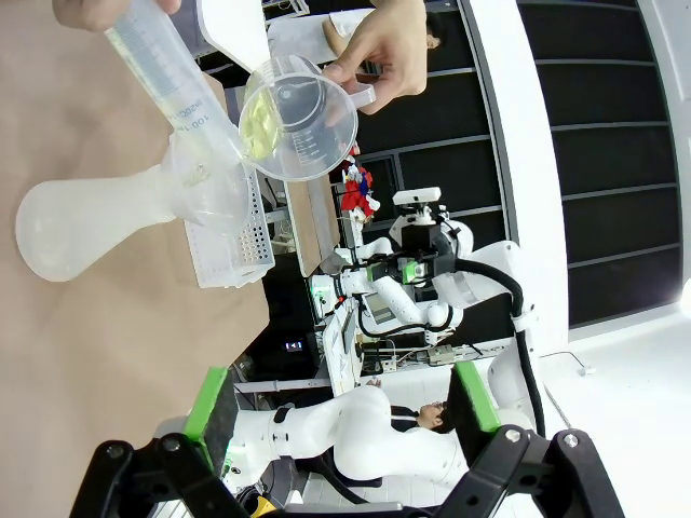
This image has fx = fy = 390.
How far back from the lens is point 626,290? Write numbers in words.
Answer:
four hundred sixteen centimetres
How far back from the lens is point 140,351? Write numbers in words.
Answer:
forty-five centimetres
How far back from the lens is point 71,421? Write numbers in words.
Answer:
thirty centimetres
